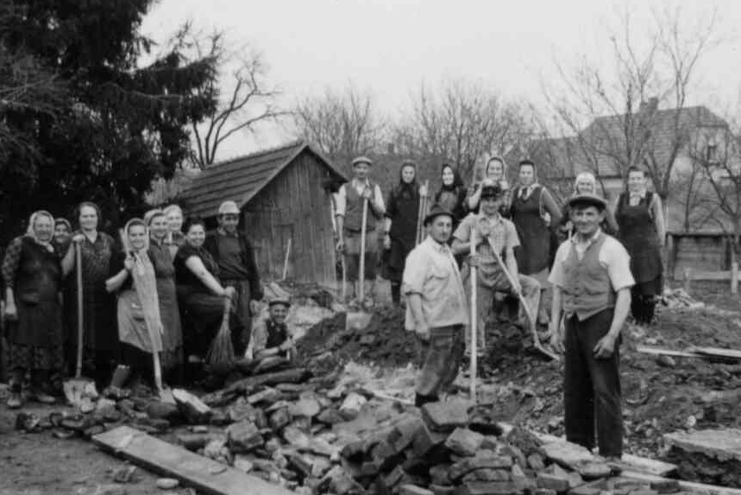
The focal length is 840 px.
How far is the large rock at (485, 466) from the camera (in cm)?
515.2
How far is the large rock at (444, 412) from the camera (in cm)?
537.9
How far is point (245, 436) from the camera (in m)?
6.422
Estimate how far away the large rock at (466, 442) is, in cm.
522.3
